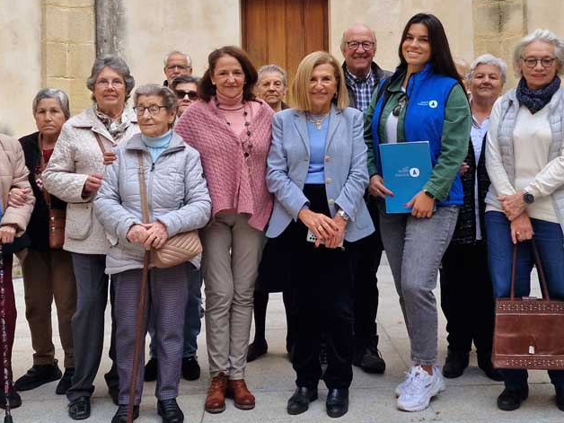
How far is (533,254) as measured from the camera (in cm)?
435

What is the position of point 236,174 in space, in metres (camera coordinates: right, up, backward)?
(-0.24, 0.19, -4.36)

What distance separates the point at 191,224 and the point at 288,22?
637 cm

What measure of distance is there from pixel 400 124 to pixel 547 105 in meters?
0.78

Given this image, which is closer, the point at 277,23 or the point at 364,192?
the point at 364,192

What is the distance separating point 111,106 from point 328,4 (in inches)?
231

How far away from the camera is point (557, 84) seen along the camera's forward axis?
14.4 ft

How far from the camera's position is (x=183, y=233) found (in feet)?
13.8

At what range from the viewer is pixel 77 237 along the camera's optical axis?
448cm

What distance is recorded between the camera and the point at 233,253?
449 centimetres

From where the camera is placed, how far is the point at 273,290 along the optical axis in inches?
204

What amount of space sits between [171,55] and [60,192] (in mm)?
2027

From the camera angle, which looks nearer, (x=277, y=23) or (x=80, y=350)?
(x=80, y=350)

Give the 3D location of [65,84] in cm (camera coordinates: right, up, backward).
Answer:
(-247, 144, -947)

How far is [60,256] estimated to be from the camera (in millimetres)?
4928

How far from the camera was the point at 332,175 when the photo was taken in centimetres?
432

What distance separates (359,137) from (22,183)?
1.92 m

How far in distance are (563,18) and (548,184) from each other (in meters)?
5.67

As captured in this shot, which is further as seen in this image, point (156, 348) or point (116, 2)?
point (116, 2)

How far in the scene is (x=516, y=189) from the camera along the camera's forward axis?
4352 mm

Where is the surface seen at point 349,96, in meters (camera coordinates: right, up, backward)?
(0.42, 0.71, -5.09)
